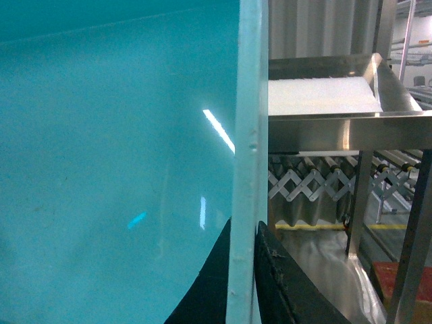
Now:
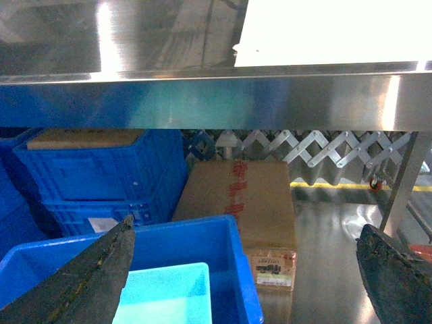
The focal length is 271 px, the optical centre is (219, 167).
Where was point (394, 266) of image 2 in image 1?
on the gripper
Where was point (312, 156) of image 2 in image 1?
[289, 192]
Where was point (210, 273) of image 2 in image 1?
hidden
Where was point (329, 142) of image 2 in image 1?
[302, 180]
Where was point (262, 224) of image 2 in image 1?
hidden
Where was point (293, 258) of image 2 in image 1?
hidden
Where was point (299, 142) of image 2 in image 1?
[278, 180]
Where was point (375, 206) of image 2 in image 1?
[343, 231]
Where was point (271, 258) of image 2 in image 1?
hidden
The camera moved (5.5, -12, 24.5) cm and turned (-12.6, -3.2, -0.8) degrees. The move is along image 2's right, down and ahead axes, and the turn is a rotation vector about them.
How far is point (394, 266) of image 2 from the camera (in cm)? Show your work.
In image 1: it moves with the camera, so can't triangulate
Depth ≈ 7.9 cm
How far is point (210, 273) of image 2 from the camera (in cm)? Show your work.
In image 1: hidden, so can't triangulate
Depth ≈ 65.0 cm
